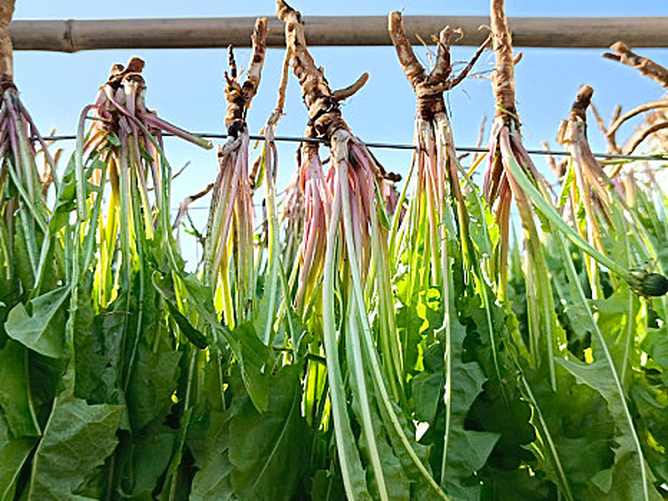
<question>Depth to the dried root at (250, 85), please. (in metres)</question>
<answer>0.601m</answer>
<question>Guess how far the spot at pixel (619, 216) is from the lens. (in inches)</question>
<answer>24.9in</answer>
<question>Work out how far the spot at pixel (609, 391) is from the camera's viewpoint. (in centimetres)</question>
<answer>54.9cm</answer>
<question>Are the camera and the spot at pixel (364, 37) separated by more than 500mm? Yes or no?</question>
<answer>Yes</answer>
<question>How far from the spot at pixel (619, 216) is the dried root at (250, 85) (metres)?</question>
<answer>0.220m</answer>
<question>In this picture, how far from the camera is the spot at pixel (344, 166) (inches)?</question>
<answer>22.4in</answer>
